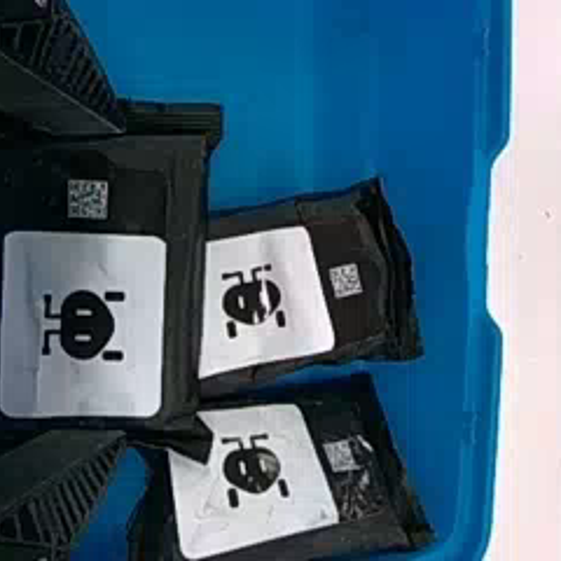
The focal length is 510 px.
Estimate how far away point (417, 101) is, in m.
0.259
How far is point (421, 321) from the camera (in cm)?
25.9
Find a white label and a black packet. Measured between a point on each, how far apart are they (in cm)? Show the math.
White label: pixel (85, 279), depth ≈ 18.3 cm
Black packet: pixel (309, 286), depth ≈ 22.5 cm
Gap in the image plane ≈ 8.1 cm
Depth gap = 22.5 - 18.3 = 4.2 cm
Straight-line distance = √(gap in the image plane² + depth gap²) = √(8.1² + 4.2²) = 9.1 cm
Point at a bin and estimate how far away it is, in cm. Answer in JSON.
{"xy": [361, 85], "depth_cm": 27.7}
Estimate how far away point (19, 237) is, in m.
0.180
